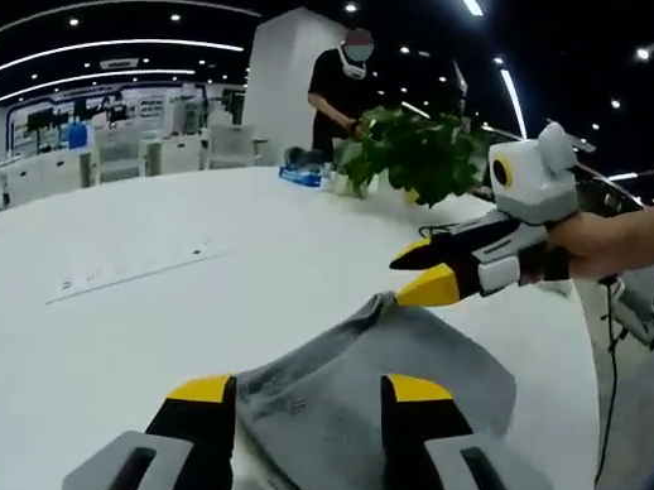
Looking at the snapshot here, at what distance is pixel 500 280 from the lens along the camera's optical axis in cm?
18.0

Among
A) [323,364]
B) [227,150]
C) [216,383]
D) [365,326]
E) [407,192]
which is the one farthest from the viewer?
[227,150]

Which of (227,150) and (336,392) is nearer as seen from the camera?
(336,392)

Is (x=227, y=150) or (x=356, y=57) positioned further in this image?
(x=227, y=150)

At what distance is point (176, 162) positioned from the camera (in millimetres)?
2179

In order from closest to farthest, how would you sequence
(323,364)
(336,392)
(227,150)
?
(336,392) → (323,364) → (227,150)

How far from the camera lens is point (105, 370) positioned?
0.498 ft

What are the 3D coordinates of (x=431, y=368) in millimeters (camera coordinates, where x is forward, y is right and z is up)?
(195, 88, -102)

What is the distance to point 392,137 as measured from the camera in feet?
2.018

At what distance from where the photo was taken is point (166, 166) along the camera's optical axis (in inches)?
83.85

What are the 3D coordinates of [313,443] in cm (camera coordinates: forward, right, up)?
(13.0, -0.7, -12.0)

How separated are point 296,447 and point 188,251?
0.319 m

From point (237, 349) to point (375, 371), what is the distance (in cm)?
12.3

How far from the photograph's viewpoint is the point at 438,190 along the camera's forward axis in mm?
580

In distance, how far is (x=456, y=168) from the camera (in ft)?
1.868

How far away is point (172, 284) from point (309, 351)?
0.199m

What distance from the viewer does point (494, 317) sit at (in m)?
0.334

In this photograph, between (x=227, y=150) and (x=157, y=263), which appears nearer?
(x=157, y=263)

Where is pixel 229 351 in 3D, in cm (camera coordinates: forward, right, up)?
(21.6, -8.8, -9.5)

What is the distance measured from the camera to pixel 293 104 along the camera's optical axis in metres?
2.791

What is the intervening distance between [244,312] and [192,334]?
0.063 metres

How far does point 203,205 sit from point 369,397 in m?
0.532

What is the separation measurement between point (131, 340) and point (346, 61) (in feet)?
5.582
